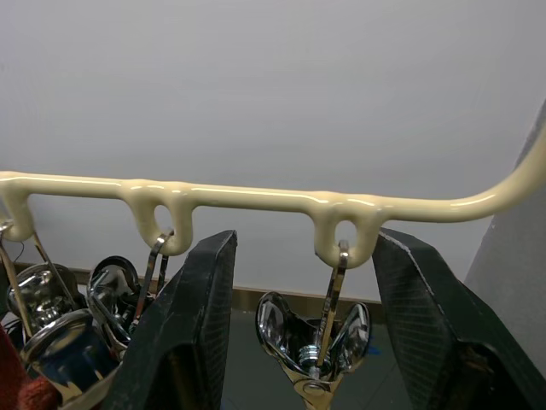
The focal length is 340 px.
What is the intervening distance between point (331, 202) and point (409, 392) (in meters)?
0.050

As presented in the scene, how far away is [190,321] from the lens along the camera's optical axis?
0.205 ft

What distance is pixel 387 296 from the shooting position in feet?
0.315

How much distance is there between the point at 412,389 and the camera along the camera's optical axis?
0.245 feet

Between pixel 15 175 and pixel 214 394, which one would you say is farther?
pixel 15 175

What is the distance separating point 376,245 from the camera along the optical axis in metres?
0.109

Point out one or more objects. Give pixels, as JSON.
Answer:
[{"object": "bare metal clip", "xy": [315, 338]}]

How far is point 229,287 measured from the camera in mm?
99

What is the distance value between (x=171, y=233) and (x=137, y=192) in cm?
1.9

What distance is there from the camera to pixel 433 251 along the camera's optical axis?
0.082 metres

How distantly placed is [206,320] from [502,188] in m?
0.082

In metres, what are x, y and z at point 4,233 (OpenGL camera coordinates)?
(-0.099, -0.011, -0.120)

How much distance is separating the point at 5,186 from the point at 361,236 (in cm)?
11.7

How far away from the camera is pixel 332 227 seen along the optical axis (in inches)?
3.76

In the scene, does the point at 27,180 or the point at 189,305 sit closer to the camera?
the point at 189,305

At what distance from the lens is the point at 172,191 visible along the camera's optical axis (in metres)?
0.104

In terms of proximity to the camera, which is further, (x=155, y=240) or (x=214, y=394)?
(x=155, y=240)

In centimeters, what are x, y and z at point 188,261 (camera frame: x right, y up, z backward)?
(-2.1, -1.4, -8.0)
